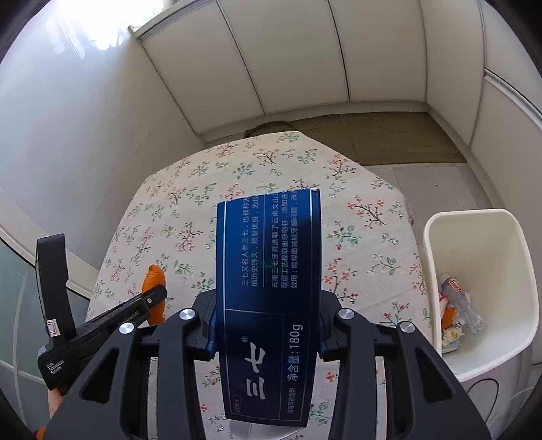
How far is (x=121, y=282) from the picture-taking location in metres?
0.333

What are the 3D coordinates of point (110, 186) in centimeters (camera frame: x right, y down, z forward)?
(-52.2, -12.5, 54.6)

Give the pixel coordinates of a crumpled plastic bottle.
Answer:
(462, 301)

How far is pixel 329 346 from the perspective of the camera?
2.55 inches

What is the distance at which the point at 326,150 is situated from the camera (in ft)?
1.214

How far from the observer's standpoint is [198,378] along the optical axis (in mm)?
199

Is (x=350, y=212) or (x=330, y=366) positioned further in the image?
(x=350, y=212)

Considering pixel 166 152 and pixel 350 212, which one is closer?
pixel 350 212

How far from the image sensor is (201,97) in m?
0.832

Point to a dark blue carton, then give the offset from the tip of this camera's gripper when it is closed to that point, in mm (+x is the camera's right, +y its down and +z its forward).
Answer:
(269, 294), offset (0, -9, -50)

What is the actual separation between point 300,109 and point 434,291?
36.75 inches

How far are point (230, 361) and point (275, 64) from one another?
93.7 centimetres

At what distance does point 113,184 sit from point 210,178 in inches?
17.34

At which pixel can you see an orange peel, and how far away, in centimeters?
(153, 275), 22.1 centimeters

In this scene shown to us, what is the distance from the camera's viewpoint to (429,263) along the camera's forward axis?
190 mm

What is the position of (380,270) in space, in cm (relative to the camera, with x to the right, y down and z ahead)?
(13.2, 5.4, 21.3)

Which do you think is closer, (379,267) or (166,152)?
(379,267)

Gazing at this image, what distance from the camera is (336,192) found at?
0.969 feet

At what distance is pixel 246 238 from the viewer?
0.084 meters

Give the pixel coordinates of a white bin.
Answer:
(480, 257)

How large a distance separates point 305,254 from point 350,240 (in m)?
0.192
